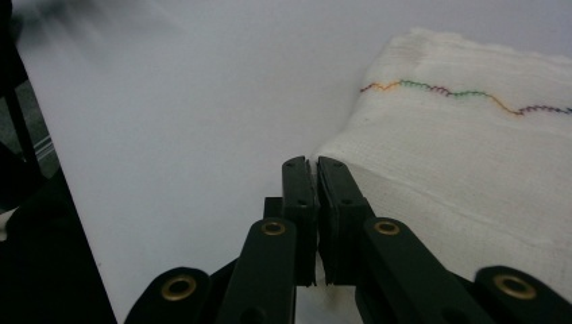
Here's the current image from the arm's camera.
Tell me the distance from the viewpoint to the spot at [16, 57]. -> 0.271 m
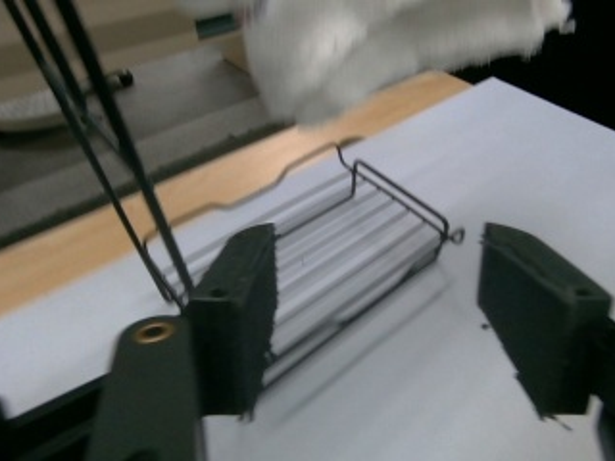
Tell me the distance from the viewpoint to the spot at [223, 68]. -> 1.977 m
